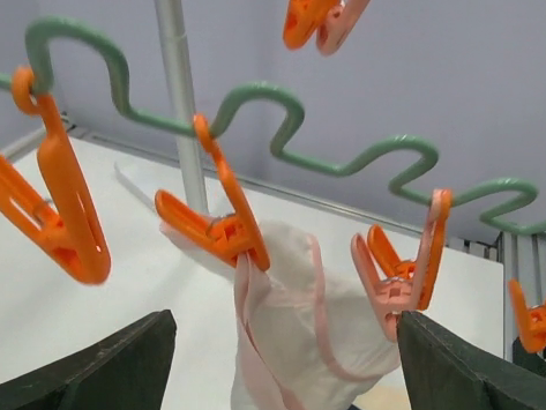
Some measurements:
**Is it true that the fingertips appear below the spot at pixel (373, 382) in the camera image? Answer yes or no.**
No.

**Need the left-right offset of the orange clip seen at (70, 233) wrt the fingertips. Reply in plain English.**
Best guess: 7 centimeters to the left.

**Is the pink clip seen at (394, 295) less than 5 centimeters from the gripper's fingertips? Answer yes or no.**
No.

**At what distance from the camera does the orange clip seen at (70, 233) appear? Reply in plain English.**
I'd say 14 centimeters.

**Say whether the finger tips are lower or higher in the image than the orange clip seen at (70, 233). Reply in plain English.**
The finger tips are lower in the image.

